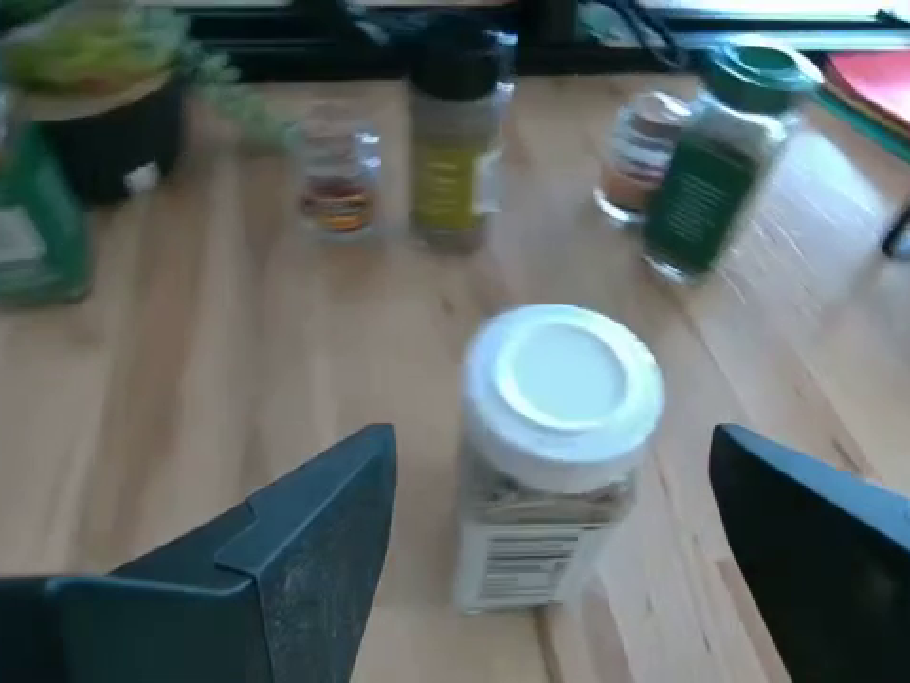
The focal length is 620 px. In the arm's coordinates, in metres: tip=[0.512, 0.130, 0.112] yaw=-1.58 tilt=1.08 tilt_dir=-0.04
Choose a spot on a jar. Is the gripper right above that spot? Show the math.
Jar: at (554, 446)
Going straight down, the gripper lands at: (506, 647)
Offset right in the picture ≈ 0.002 m
Offset up in the picture ≈ 0.010 m
Picture right, in the arm's axes = (cos(yaw), sin(yaw)) = (cos(-1.58), sin(-1.58)) = (-0.009, -1.000)
Picture up, in the arm's axes = (-sin(yaw), cos(yaw)) = (1.000, -0.009)
Move = offset right × picture right + offset up × picture up = 0.002 × (-0.009, -1.000) + 0.010 × (1.000, -0.009) = (0.010, -0.002) m
Target = tip + move = (0.512, 0.130) + (0.010, -0.002) = (0.522, 0.128) m
Length of the move = √(0.010² + (-0.002)²) = 0.010 m
Lined up (within 0.02 m)? 0.010 < 0.02, so yes
